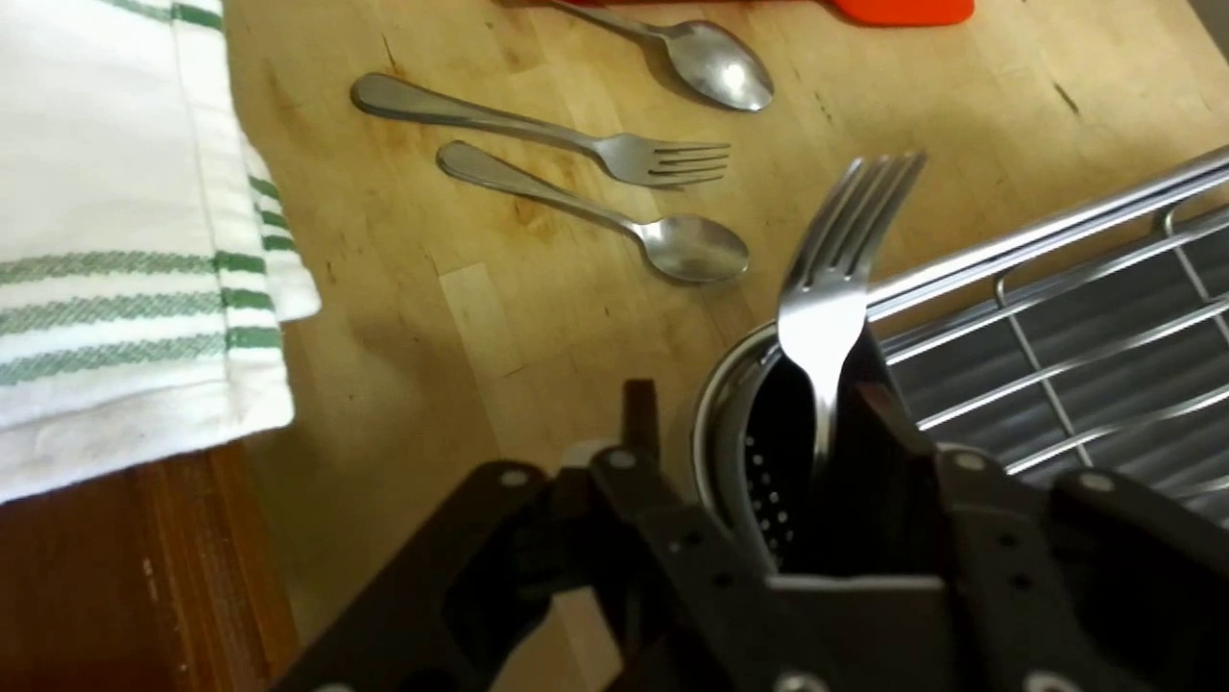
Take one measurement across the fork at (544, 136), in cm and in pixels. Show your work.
Actual size ≈ 19.8 cm
Endpoints: (351, 97), (721, 172)
Size in the image = √((721 − 351)² + (172 − 97)²) = 378 px
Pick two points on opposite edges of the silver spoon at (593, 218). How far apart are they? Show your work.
Actual size ≈ 16.4 cm
Endpoints: (441, 170), (746, 266)
Size in the image = √((746 − 441)² + (266 − 170)²) = 320 px
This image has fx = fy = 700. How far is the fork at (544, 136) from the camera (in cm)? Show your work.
Distance = focal length × actual size ÷ size in the image = 700 × 19.8 ÷ 378 = 36.7 cm
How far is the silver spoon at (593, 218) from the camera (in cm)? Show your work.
Distance = focal length × actual size ÷ size in the image = 700 × 16.4 ÷ 320 = 35.9 cm
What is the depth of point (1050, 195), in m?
0.38
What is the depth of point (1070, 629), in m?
0.08
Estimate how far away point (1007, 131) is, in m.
0.39
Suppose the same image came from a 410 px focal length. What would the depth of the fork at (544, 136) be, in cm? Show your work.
Distance = focal length × actual size ÷ size in the image = 410 × 19.8 ÷ 378 = 21.5 cm
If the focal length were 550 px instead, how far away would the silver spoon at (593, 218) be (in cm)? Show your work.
Distance = focal length × actual size ÷ size in the image = 550 × 16.4 ÷ 320 = 28.2 cm
